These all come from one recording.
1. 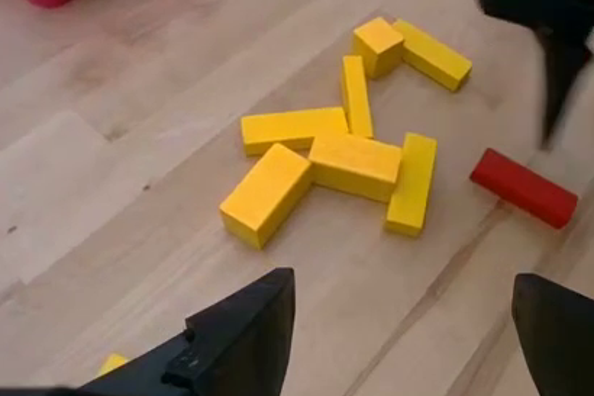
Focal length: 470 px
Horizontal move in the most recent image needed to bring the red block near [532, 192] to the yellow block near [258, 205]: left.
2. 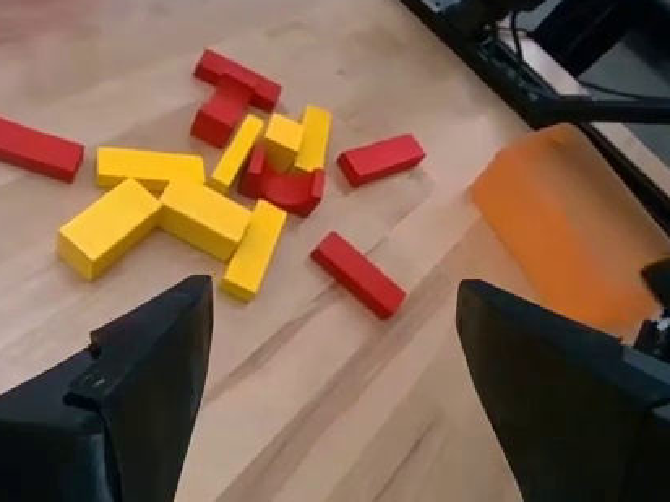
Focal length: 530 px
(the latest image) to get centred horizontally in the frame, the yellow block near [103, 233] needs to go right.
